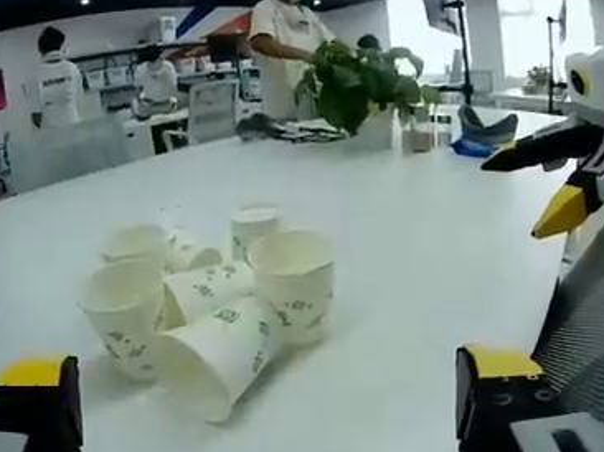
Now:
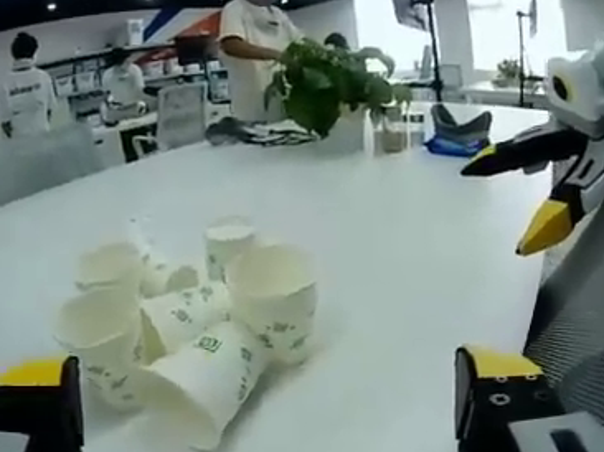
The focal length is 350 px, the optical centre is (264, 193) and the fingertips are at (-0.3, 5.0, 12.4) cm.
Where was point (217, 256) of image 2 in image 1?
[240, 238]
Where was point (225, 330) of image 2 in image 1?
[244, 304]
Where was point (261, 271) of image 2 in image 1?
[283, 252]
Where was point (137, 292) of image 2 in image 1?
[162, 268]
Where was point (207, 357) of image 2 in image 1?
[225, 327]
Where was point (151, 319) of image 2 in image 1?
[173, 293]
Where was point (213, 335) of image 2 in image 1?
[233, 308]
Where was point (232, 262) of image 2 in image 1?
[255, 242]
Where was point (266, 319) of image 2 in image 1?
[285, 296]
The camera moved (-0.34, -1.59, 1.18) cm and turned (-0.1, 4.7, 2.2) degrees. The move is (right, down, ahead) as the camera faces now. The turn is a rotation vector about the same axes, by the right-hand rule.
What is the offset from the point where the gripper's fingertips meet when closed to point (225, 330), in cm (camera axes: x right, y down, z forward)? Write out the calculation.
Same point in image 1: (244, 304)
Lens distortion: too large to triangulate
Depth by eye ≈ 24.5 cm
Right of the camera ≈ -2.9 cm
Down from the camera ≈ 10.2 cm
Offset = (right, down, depth) − fingertips = (-2.9, 10.2, 24.5) − (-0.3, 5.0, 12.4) = (-2.6, 5.2, 12.1) cm
Would closing now pinch that exact spot? no
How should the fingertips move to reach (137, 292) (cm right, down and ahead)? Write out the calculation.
Same point in image 1: (162, 268)
Lens distortion: too large to triangulate
Depth by eye ≈ 30.4 cm
Right of the camera ≈ -11.9 cm
Down from the camera ≈ 9.3 cm
Offset = (right, down, depth) − fingertips = (-11.9, 9.3, 30.4) − (-0.3, 5.0, 12.4) = (-11.6, 4.3, 18.0) cm
Would closing now pinch that exact spot? no
